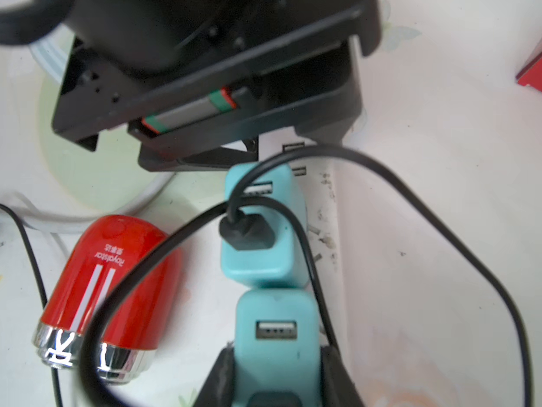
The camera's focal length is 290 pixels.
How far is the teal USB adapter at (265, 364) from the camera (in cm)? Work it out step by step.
Physical span: about 2.4 cm
Opposite edges: (235, 364), (320, 364)
Apparent span = 320 - 235 = 85 px
Distance = focal length * physical span / apparent span = 290 * 2.4 / 85 = 8.2 cm
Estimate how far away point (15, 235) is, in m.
0.181
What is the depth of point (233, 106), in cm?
8.6
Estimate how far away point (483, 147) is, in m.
0.182
